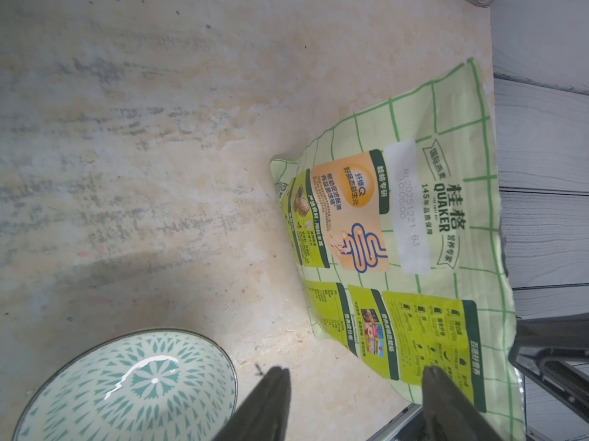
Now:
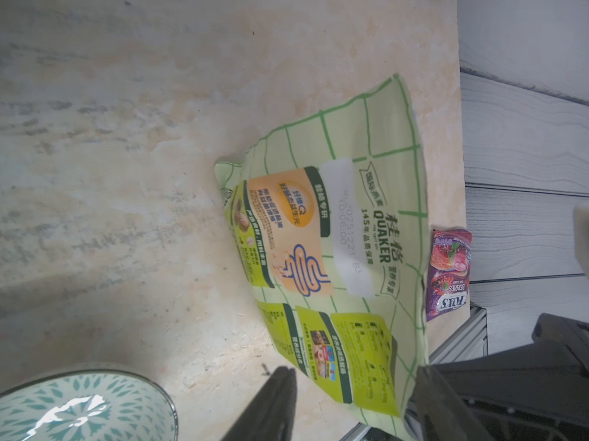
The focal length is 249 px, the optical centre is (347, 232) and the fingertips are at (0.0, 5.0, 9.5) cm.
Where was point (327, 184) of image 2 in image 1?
[388, 165]
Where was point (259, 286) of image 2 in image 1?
[314, 266]
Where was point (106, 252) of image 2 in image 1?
[182, 235]
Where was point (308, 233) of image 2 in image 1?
[366, 212]
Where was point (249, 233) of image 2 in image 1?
[308, 217]
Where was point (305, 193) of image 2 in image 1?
[366, 175]
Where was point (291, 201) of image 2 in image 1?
[352, 183]
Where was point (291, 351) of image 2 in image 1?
[342, 328]
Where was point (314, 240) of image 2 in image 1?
[372, 217]
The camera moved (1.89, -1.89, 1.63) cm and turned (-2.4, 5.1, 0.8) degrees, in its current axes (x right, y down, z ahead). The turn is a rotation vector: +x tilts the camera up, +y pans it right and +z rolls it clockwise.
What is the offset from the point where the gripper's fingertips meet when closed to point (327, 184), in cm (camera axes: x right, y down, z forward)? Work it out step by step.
Match in image 1: (388, 165)
Lens distortion: small
Without the rotation = (388, 165) rotated by (2.4, -5.1, -0.8) degrees = (365, 154)
Shift in x = 365 - 327 = 38 px
Pixels from centre = 365 - 347 = 18 px
Depth = (focal length * move right - pixels from centre * move ahead) / shift = (249 * 1.89 - 18 * 1.63) / 38 = (470.61 - 29.34) / 38 = 441.27 / 38 = 11.6 cm
Right of the camera = (x - centre x) * depth / focal length = (327 - 347) * 11.6 / 249 = -0.9 cm
Down from the camera = (y - centre y) * depth / focal length = (184 - 232) * 11.6 / 249 = -2.2 cm
From the fingertips = (right, down, depth) - fingertips = (-0.9, -2.2, 11.6) - (0.0, 5.0, 9.5) = (-0.9, -7.2, 2.1) cm
Between the fingers? no
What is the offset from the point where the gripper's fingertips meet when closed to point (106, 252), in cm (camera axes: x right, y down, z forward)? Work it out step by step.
Match in image 1: (182, 235)
Lens distortion: small
Without the rotation = (182, 235) rotated by (2.4, -5.1, -0.8) degrees = (148, 227)
Shift in x = 148 - 106 = 42 px
Pixels from centre = 148 - 347 = -199 px
Depth = (focal length * move right - pixels from centre * move ahead) / shift = (249 * 1.89 - (-199) * 1.63) / 42 = (470.61 - (-324.37)) / 42 = 794.98 / 42 = 18.9 cm
Right of the camera ≈ -18.4 cm
Down from the camera ≈ 1.4 cm
From the fingertips = (right, down, depth) - fingertips = (-18.4, 1.4, 18.9) - (0.0, 5.0, 9.5) = (-18.4, -3.6, 9.4) cm
Between the fingers? no
